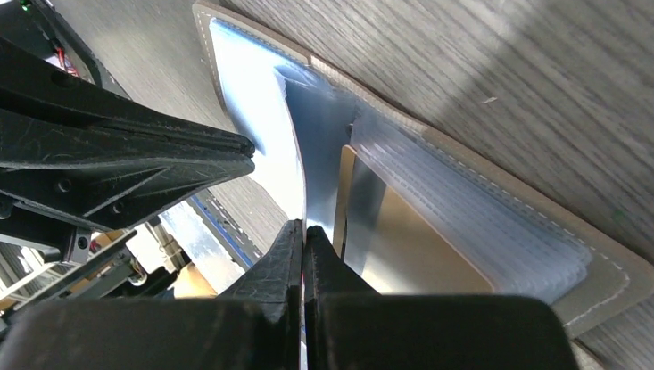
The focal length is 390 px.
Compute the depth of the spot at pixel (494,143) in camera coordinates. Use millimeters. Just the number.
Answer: 89
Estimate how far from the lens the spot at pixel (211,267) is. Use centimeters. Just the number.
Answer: 64.2
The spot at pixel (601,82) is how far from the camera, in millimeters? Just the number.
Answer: 66
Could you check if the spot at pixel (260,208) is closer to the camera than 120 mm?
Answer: Nope.
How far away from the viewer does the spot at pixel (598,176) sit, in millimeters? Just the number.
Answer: 76
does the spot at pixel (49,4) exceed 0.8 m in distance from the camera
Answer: Nope.
